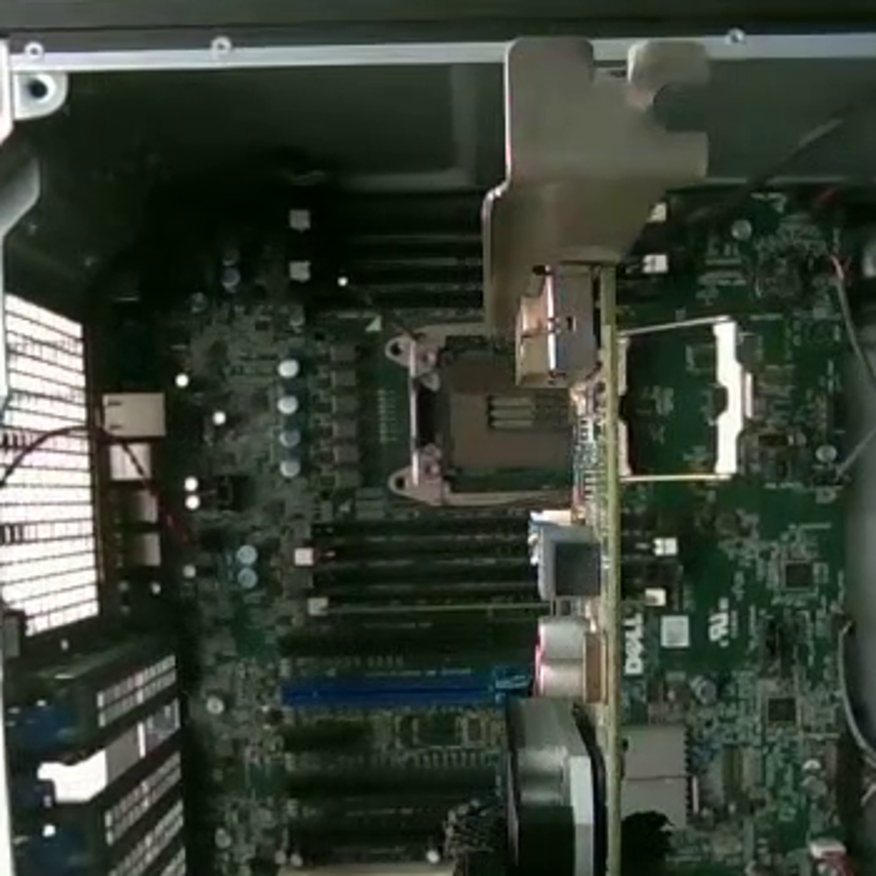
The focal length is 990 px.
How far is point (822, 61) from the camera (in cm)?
27.6
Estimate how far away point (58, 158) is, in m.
0.292
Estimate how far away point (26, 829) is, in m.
0.307
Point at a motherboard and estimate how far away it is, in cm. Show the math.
Location: (364, 476)
Opposite edges: (165, 564), (842, 532)
Span in the image = √((842 − 165)² + (564 − 532)²) = 678 px
Real span ≈ 28.9 cm
Depth = focal length × real span ÷ span in the image = 990 × 28.9 ÷ 678 = 42.2 cm
